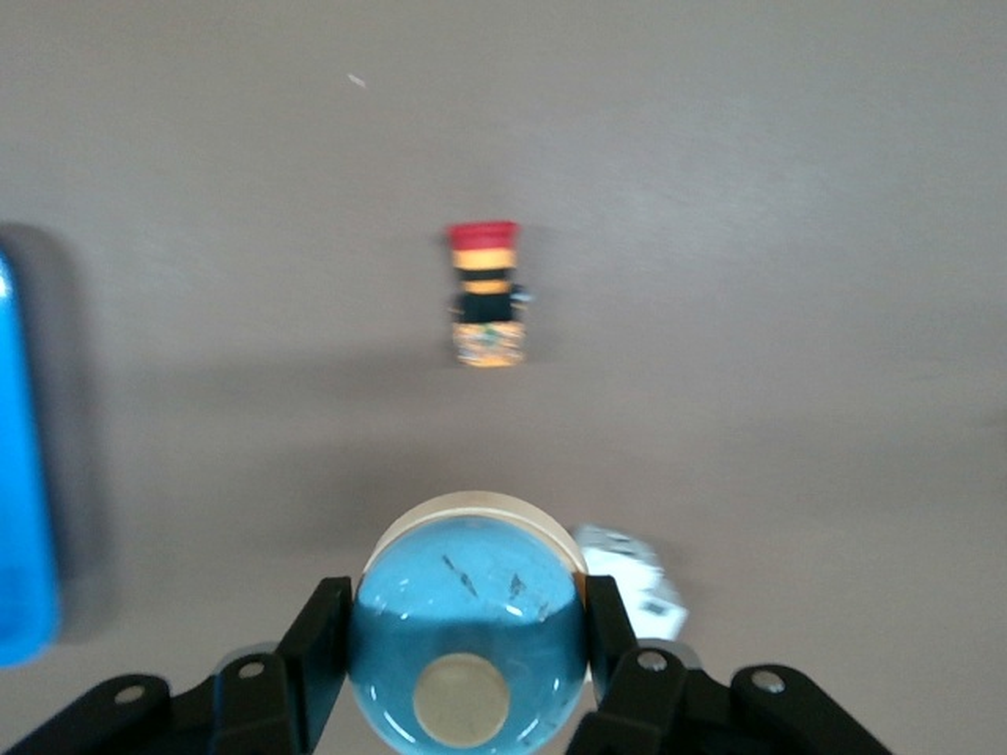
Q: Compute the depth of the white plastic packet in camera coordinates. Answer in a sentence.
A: The white plastic packet sits about 13.4 in away.
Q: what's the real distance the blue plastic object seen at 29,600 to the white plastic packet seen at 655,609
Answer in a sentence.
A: The distance is about 14.4 in.
